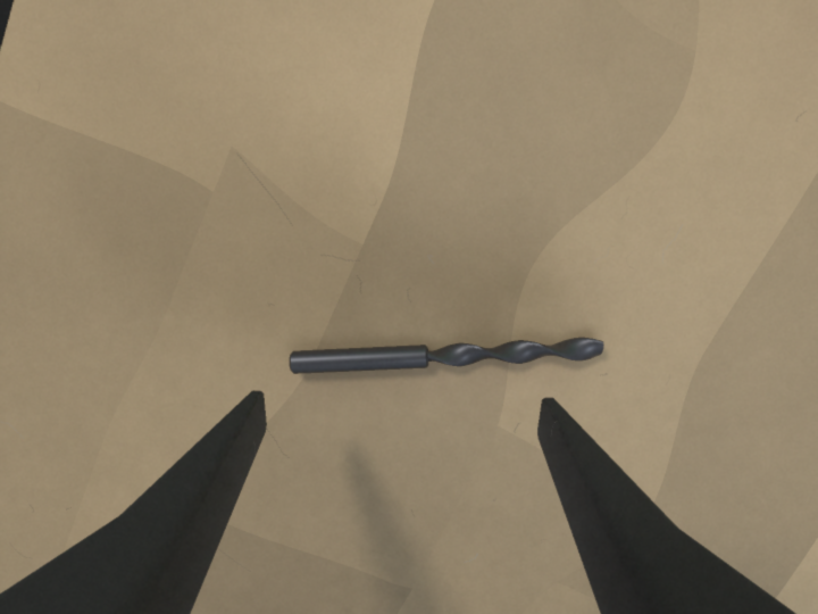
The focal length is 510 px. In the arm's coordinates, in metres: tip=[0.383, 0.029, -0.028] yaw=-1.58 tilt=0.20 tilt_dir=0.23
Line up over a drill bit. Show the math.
Drill bit: at (442, 355)
Where the gripper would land: (408, 371)
Error right in the image ≈ 0.010 m
Error up in the image ≈ 0.006 m
Image right, in the arm's axes = (cos(yaw), sin(yaw)) = (cos(-1.58), sin(-1.58)) = (-0.009, -1.000)
Image up, in the arm's axes = (-sin(yaw), cos(yaw)) = (1.000, -0.009)
Move = error right × image right + error up × image up = 0.010 × (-0.009, -1.000) + 0.006 × (1.000, -0.009) = (0.006, -0.010) m
New position = tip + move = (0.383, 0.029) + (0.006, -0.010) = (0.389, 0.019) m
Length of the move = √(0.006² + (-0.010)²) = 0.012 m
Lined up before the move (within 0.02 m)? 0.012 < 0.02, so yes
